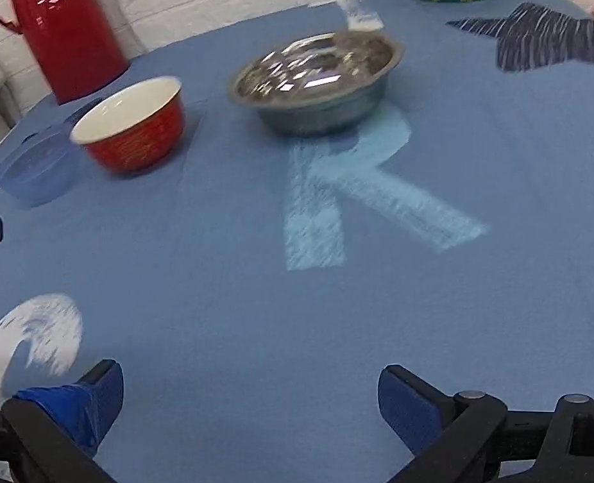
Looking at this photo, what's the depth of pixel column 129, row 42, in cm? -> 75.2 centimetres.
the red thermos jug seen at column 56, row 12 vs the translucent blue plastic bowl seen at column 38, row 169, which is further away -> The red thermos jug.
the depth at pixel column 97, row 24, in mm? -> 657 millimetres.
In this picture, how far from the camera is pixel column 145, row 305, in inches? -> 11.2 inches.
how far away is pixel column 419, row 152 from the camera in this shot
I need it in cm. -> 32.4 centimetres.
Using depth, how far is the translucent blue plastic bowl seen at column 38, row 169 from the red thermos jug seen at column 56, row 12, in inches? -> 14.5 inches.
